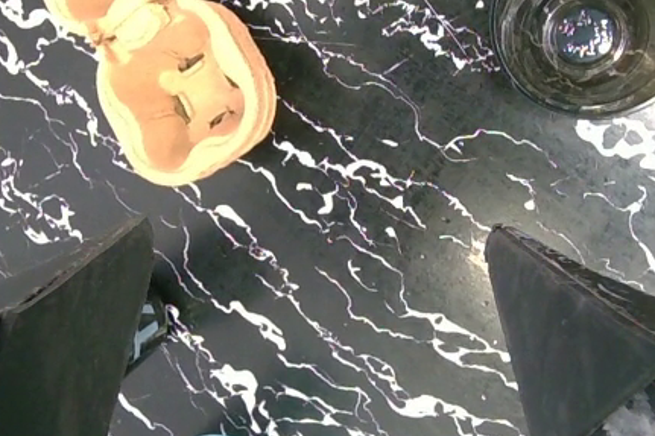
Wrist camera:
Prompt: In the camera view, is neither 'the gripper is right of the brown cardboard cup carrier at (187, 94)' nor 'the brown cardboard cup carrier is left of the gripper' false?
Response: yes

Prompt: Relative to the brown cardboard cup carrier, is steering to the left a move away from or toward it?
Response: toward

